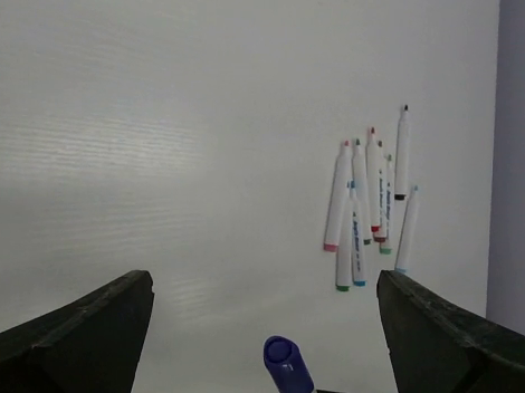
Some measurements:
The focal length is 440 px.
Lateral offset, tool tip to the small blue-purple pen cap at [284, 363]? Give it in inches. Return JSON. Use signs: + is left.
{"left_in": -0.3}

